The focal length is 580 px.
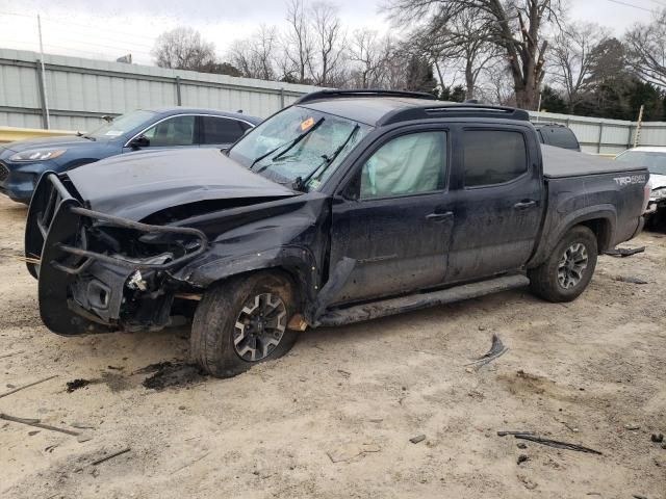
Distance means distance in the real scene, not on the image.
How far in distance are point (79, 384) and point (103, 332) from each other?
0.36 metres

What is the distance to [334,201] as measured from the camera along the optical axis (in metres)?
4.18

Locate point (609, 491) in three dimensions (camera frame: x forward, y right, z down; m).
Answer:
(3.08, 1.46, 1.27)

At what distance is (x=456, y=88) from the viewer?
43250 mm

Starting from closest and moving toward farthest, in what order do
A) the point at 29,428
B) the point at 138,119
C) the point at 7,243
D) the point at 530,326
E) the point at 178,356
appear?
the point at 29,428, the point at 178,356, the point at 530,326, the point at 7,243, the point at 138,119

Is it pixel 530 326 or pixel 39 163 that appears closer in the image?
pixel 530 326

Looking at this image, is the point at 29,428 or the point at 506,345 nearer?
the point at 29,428

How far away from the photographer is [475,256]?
16.8 feet

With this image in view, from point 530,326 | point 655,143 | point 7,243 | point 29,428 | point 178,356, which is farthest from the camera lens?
point 655,143

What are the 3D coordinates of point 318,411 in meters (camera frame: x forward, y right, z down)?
(3.69, -0.09, 1.02)

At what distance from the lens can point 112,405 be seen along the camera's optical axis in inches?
142

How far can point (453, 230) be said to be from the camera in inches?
191

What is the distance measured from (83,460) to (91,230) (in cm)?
148

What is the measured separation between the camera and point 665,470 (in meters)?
3.30

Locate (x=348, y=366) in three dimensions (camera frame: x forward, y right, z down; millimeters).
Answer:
(4340, 112, 869)

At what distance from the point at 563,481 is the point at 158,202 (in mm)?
2861

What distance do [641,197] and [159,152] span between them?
5.15m

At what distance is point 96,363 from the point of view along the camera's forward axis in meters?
4.13

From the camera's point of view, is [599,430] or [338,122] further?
[338,122]

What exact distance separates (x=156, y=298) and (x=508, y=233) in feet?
10.4

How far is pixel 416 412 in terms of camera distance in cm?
377

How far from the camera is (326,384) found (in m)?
4.05

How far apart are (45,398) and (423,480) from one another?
7.70 feet
